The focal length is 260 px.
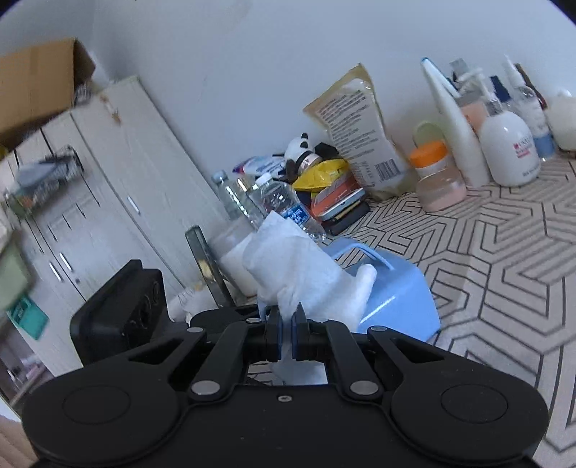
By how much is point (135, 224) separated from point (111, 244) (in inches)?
5.30

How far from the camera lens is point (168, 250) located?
107.7 cm

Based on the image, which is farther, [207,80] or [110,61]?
[110,61]

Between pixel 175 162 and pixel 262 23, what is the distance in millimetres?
777

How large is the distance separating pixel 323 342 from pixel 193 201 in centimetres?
117.8

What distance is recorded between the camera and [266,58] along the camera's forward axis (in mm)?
621

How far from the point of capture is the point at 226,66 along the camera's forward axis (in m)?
0.712

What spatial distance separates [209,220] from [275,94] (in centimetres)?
67.0

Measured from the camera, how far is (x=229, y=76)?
73.7cm

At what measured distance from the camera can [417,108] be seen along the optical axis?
0.482 m

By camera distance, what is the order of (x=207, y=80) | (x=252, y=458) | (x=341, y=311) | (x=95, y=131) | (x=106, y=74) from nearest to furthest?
(x=252, y=458), (x=341, y=311), (x=207, y=80), (x=95, y=131), (x=106, y=74)

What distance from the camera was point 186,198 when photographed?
114.8 cm

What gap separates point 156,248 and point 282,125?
0.718 metres

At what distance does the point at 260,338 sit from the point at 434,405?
69mm

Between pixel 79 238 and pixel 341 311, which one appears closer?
pixel 341 311

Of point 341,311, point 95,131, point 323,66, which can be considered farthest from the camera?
point 95,131

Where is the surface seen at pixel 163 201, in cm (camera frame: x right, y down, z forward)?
(-53.1, -21.5, 108.4)

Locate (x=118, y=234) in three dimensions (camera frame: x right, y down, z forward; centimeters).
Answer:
(-68.8, -6.5, 96.0)

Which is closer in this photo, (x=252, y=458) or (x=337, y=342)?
(x=252, y=458)

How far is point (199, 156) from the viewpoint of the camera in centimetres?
110.6

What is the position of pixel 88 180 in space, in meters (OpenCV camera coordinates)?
(-0.841, -0.301, 0.901)

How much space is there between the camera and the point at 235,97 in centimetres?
78.1

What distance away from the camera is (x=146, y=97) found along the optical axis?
106.5cm
